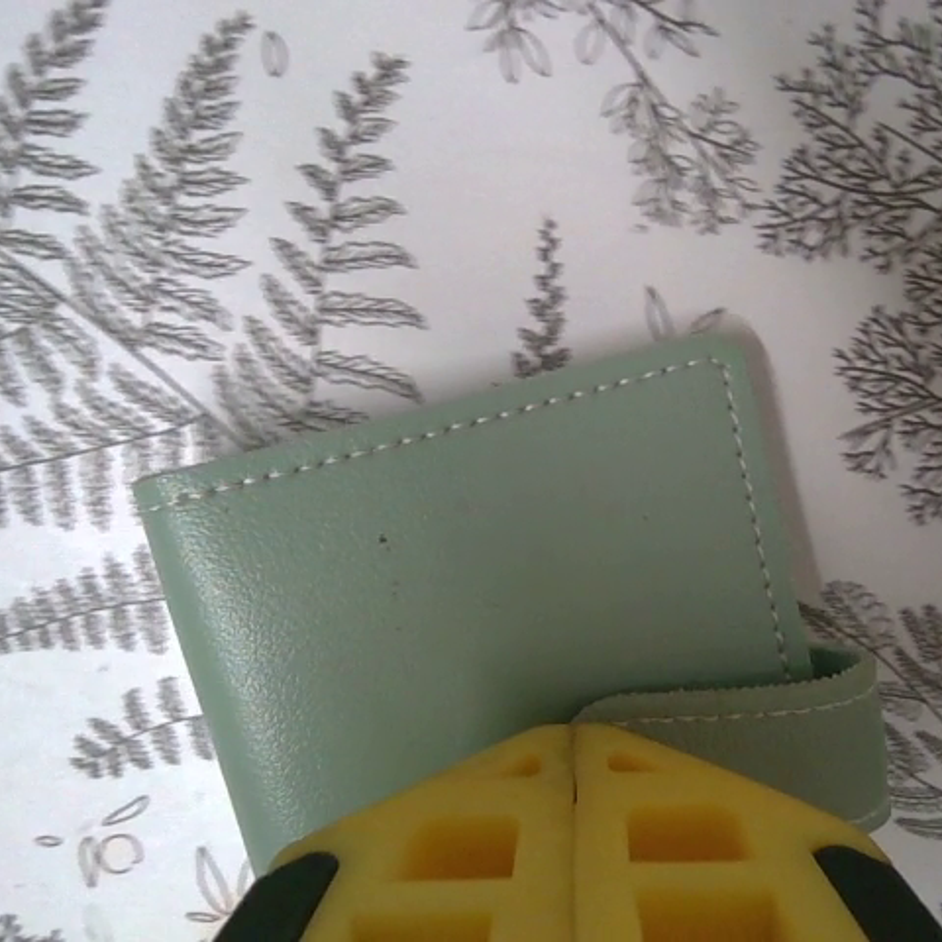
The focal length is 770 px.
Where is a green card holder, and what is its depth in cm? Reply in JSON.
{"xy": [407, 589], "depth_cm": 9.7}
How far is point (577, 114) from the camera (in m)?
0.100
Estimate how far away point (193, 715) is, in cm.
10.6
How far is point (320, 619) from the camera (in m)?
0.096
